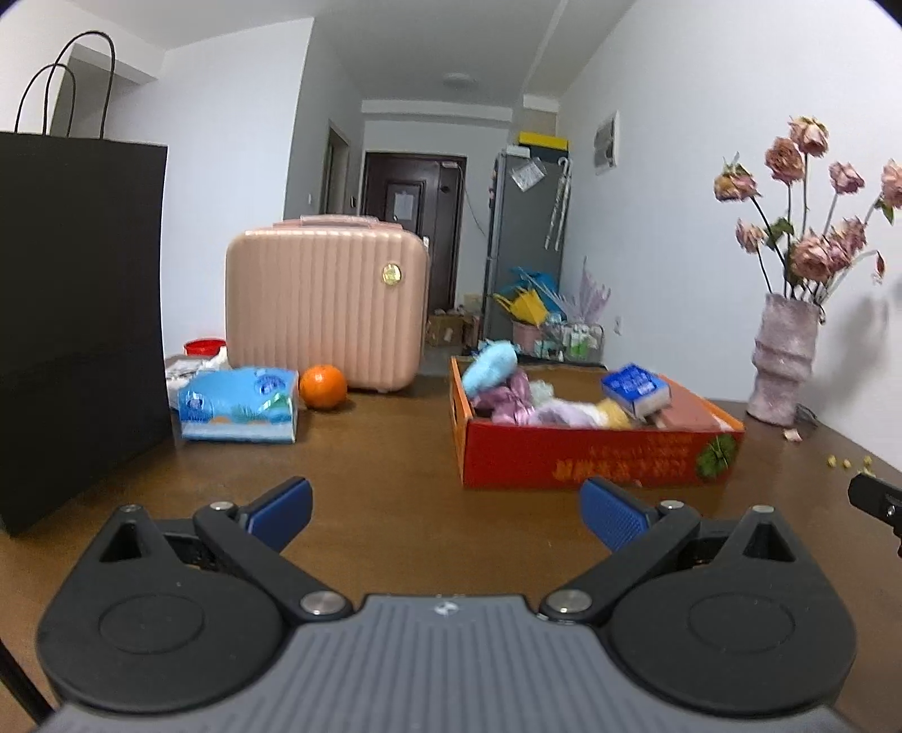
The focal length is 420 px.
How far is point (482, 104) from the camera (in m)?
3.875
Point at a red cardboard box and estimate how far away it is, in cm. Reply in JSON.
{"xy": [591, 460], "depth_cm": 38.6}
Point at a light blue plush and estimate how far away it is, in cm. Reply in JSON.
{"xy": [490, 365], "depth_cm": 48.3}
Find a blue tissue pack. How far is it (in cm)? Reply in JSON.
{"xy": [636, 389], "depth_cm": 44.5}
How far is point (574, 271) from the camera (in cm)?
275.2
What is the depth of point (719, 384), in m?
1.141
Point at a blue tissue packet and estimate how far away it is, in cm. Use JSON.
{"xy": [239, 402], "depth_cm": 41.5}
